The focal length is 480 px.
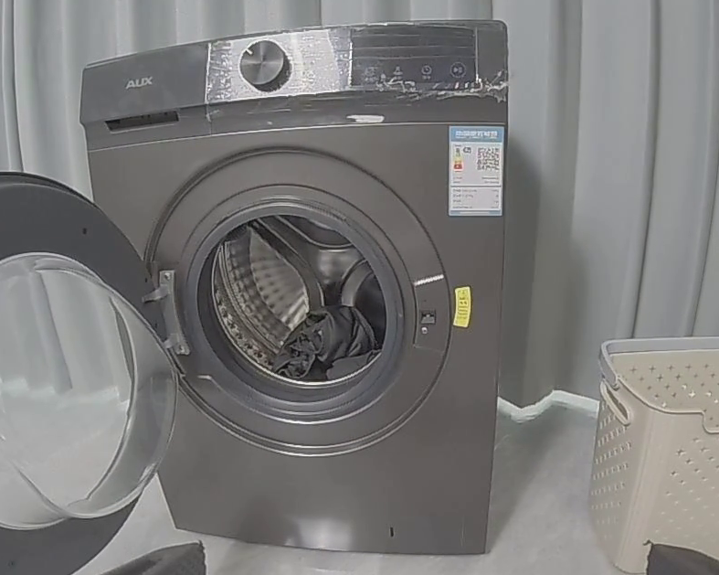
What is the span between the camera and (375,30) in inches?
21.23

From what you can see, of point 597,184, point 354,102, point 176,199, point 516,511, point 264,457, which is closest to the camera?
point 354,102

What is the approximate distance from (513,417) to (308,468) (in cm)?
67.6

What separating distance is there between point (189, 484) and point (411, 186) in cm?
64.3

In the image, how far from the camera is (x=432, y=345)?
0.64 metres

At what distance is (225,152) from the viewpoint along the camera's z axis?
2.000 feet

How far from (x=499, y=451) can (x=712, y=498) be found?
528 millimetres

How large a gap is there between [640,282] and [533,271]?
0.31 meters

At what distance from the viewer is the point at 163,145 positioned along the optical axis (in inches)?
24.43

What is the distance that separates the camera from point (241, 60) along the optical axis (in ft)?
1.86

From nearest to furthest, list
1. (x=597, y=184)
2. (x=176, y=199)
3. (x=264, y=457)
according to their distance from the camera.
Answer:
(x=176, y=199), (x=264, y=457), (x=597, y=184)

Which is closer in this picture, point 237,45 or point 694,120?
point 237,45

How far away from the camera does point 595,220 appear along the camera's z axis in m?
1.09

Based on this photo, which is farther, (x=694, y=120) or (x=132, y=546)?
(x=694, y=120)

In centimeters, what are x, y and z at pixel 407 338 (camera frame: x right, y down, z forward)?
(6.6, 7.0, 64.8)

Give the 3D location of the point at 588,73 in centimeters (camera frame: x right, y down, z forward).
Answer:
(53.3, -51.8, 99.7)

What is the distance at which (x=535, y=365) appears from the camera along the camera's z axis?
1179mm

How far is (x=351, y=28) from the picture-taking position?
1.785 ft

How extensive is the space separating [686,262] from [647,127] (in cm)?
36.8

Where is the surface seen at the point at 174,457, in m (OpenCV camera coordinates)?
(-0.329, 0.294, 0.785)

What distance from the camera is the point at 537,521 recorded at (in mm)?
820

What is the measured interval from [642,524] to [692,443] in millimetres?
167

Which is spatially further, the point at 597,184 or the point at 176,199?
the point at 597,184
